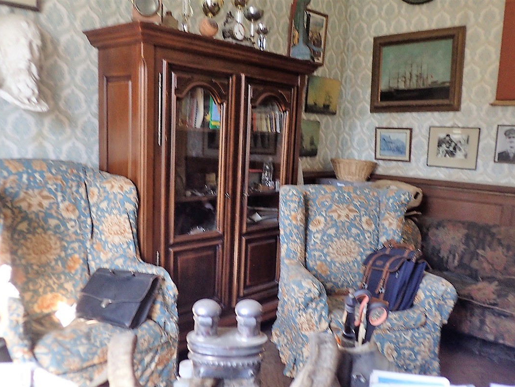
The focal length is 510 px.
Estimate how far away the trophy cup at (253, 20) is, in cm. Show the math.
Edge pixels: (260, 8), (250, 41)
Actual size ≈ 21.7 cm
Size in pixels = √((260 − 250)² + (41 − 8)²) = 34 px
Depth = focal length × actual size / size in pixels = 510 × 21.7 / 34 = 325.5 cm
